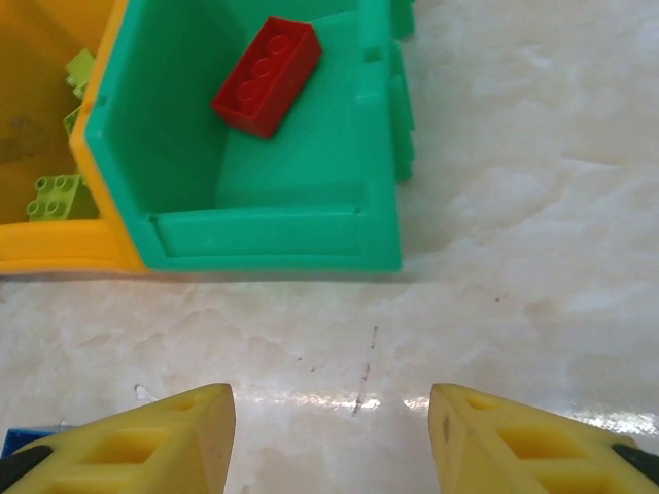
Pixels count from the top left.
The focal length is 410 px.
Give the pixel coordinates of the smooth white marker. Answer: I can't see the smooth white marker here.
whether the orange bin at (41, 258) is farther from the viewer than pixel (10, 307) Answer: No
red brick visible? Answer: Yes
need distance pixel (213, 50) to pixel (112, 156)
Tell me briefly. Answer: Somewhere around 99 mm.
What's the depth to pixel (129, 40)? Tell me briefly. Answer: Looks like 172 mm.
